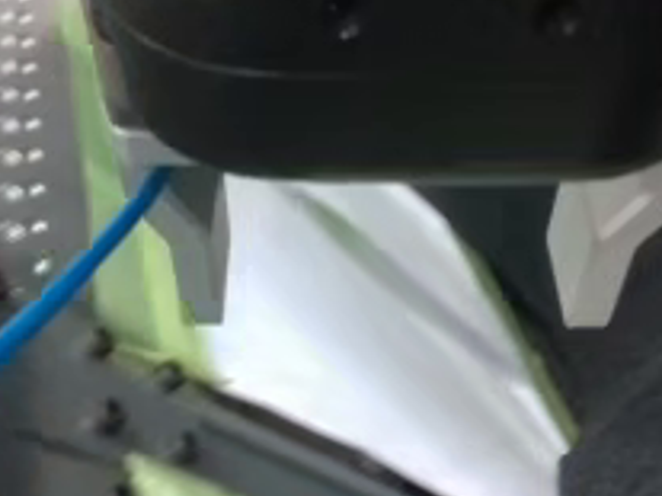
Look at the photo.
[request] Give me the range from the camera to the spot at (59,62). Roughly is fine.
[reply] Around 16 in.
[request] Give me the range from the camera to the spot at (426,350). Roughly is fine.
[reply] Around 22 in.
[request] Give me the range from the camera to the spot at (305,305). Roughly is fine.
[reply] Around 18 in.
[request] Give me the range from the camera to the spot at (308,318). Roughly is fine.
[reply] Around 18 in.
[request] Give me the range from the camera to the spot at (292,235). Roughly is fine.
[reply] Around 20 in.
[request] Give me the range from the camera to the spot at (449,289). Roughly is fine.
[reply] Around 27 in.
